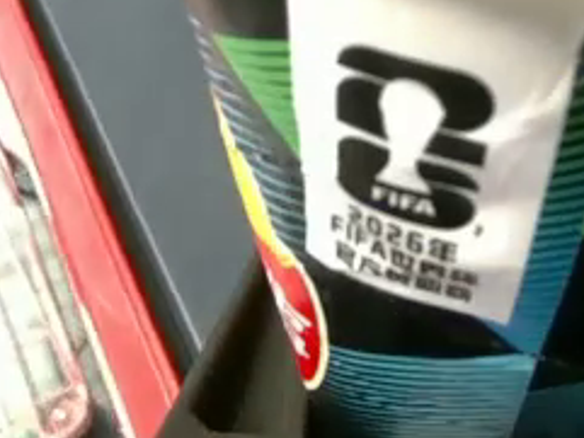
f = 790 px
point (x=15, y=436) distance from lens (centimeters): 122.3
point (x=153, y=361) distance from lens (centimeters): 27.5
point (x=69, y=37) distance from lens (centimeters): 37.3
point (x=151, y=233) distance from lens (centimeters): 30.3
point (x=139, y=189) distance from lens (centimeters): 31.7
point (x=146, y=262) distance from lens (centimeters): 30.0
